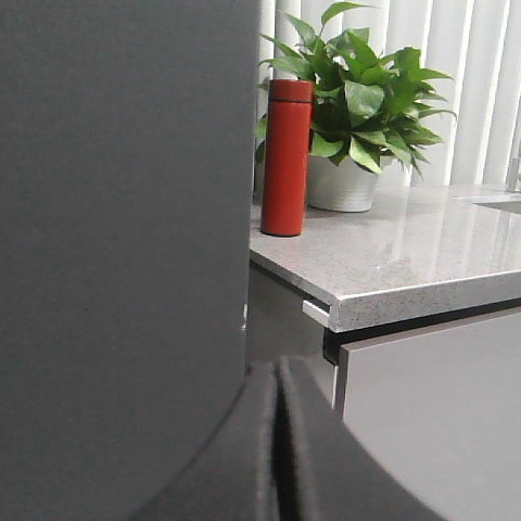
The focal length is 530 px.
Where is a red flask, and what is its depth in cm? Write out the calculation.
Position in the image: (286, 157)
Opposite edges: (280, 237), (293, 79)
Span in the image = √((293 - 280)² + (237 - 79)²) = 159 px
Actual span ≈ 25.2 cm
Depth = focal length · actual span / span in the image = 530 · 25.2 / 159 = 84.0 cm
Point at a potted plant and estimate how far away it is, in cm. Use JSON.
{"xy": [356, 103], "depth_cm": 96.9}
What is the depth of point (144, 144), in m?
0.392
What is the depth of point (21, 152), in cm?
34.8
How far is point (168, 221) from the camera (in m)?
0.414
